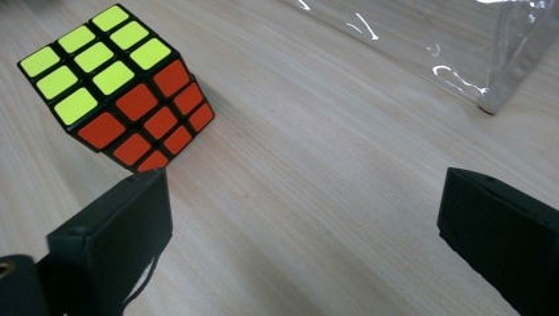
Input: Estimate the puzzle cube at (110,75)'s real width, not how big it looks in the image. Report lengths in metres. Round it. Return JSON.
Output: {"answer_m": 0.05}
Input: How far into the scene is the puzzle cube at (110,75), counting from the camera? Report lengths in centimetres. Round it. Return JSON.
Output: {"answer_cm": 12}
